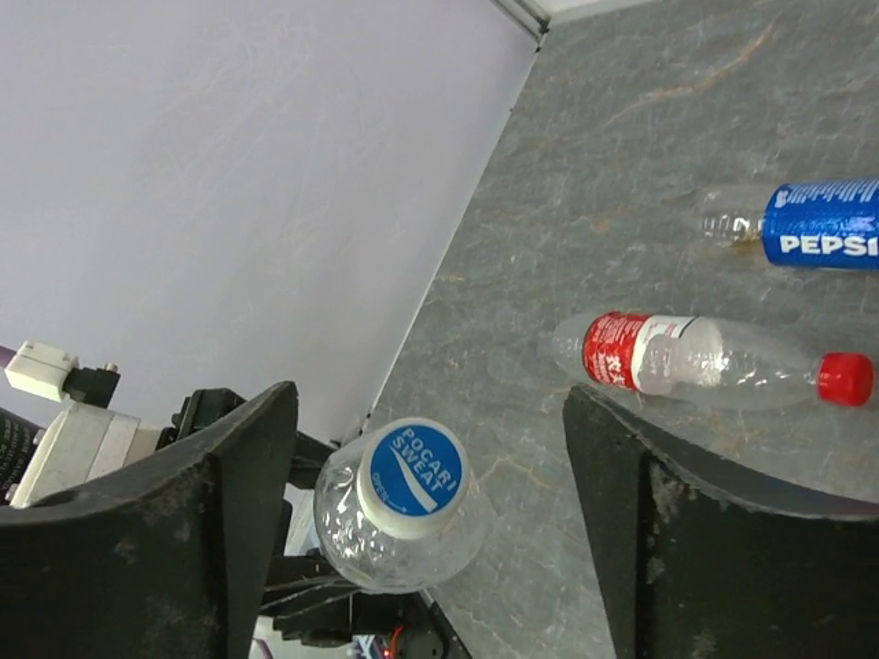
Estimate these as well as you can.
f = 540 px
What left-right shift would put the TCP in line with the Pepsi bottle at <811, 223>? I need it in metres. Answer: right: 0.241 metres
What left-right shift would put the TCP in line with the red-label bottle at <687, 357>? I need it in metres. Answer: right: 0.180 metres
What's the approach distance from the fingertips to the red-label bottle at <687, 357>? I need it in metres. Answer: approx. 0.142 metres
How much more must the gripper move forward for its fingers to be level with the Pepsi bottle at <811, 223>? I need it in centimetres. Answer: approx. 18.3 centimetres
